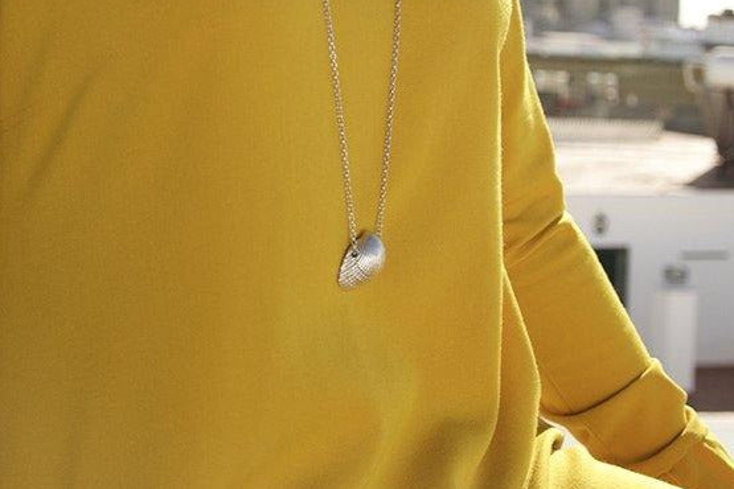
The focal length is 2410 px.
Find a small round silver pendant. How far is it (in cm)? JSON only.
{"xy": [361, 261], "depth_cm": 150.9}
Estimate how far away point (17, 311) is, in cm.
146.0
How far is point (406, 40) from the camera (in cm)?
154.5
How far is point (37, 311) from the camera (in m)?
1.458
